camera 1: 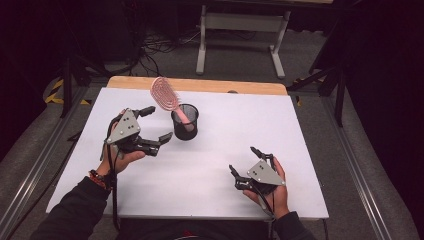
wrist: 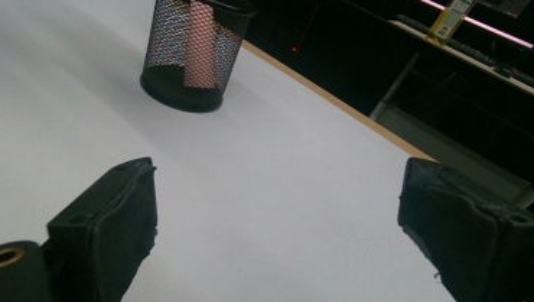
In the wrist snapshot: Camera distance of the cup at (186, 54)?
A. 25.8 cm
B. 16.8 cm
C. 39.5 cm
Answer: A.
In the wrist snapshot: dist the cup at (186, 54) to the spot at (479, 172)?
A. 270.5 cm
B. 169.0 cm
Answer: B.
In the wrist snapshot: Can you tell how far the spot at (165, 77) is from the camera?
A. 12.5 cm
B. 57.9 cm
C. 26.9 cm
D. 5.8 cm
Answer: C.
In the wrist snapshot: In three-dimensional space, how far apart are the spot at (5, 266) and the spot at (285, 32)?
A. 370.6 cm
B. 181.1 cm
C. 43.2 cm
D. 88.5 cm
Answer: B.
